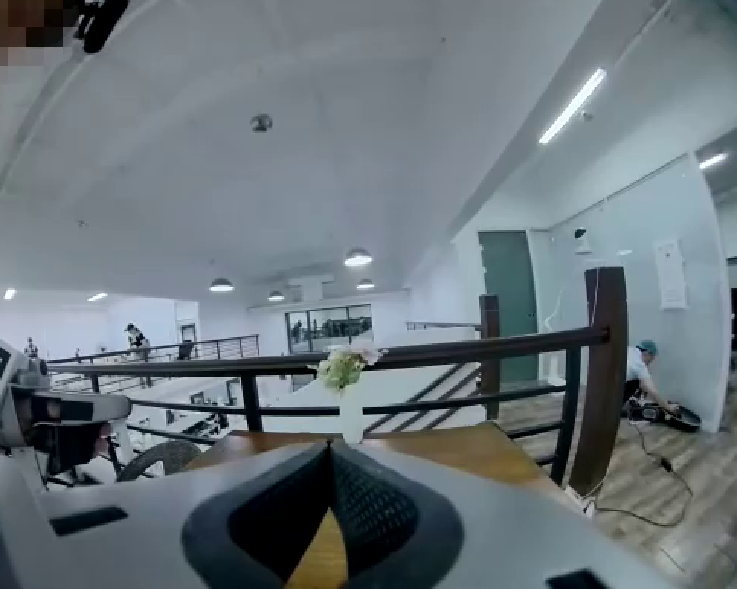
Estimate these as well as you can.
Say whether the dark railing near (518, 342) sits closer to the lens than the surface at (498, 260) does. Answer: Yes
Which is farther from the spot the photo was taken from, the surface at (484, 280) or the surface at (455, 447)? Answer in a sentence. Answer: The surface at (484, 280) is farther.
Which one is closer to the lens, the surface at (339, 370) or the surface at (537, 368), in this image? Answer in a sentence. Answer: I'd say the surface at (339, 370).
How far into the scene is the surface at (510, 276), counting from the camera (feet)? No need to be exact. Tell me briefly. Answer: 11ft, roughly.
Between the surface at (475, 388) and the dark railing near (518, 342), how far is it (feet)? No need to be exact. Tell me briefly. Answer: Close to 6ft.
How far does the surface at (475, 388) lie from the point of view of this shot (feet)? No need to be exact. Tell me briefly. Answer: Maybe 7ft.
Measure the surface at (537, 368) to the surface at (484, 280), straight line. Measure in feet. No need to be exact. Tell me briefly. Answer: Around 5ft, point to point.
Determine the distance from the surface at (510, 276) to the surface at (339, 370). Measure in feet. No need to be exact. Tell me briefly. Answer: Looks like 12ft.
